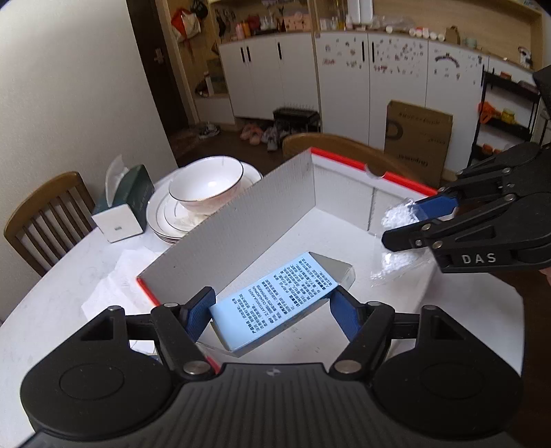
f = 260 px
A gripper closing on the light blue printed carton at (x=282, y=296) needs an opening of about 3 cm.
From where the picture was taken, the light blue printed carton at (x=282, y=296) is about 13 cm away.
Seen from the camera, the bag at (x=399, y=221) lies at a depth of 19 cm.
